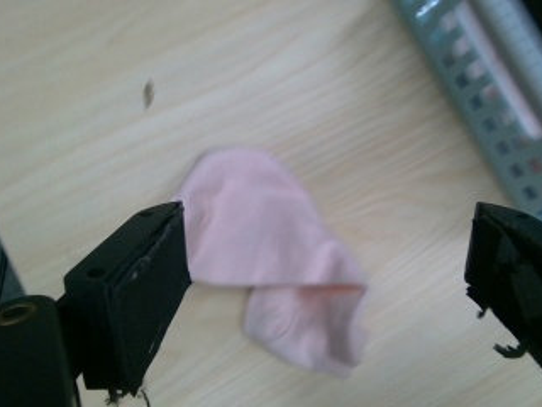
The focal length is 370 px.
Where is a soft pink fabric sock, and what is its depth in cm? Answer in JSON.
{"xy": [263, 246], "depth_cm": 21.8}
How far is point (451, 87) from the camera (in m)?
0.226
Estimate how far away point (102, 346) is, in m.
0.066
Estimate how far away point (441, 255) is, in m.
0.226
